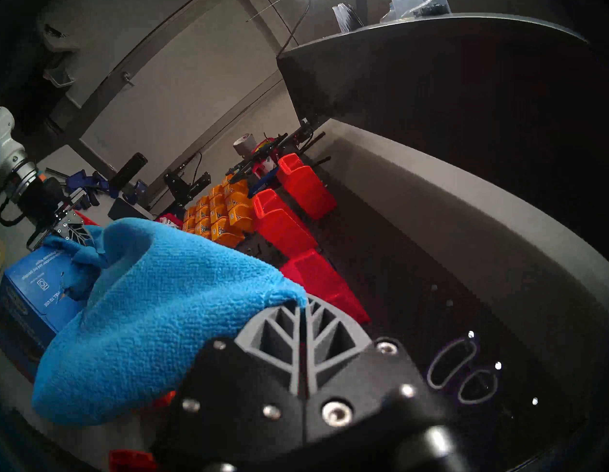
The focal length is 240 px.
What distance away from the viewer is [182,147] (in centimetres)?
227.1

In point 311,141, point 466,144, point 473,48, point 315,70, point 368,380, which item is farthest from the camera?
point 311,141

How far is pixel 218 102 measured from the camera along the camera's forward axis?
217.0cm

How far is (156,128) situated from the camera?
2085 millimetres

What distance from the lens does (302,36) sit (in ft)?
6.78

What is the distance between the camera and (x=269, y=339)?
0.09m

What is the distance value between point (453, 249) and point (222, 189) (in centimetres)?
86.5

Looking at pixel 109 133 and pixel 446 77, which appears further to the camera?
pixel 109 133

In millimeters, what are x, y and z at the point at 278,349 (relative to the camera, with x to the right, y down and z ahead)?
(-10, 42, 85)

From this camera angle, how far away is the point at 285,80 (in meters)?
0.95

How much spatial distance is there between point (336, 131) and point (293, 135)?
0.21 metres

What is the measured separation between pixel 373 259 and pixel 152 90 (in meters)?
2.52

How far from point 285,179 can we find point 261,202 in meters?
0.08

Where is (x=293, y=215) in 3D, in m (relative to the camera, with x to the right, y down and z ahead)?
(-0.025, -0.046, 0.531)

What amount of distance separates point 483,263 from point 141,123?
2727mm

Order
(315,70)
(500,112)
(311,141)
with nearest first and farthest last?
(500,112) < (315,70) < (311,141)

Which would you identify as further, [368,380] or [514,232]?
[514,232]

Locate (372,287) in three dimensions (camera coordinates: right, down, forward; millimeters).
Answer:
(125, 93, 425)

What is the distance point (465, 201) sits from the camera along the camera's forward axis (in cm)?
53.8

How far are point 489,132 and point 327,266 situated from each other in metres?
0.34

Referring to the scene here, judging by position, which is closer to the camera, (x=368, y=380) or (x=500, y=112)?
(x=368, y=380)

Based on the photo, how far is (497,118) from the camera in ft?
0.93

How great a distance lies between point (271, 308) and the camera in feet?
0.34
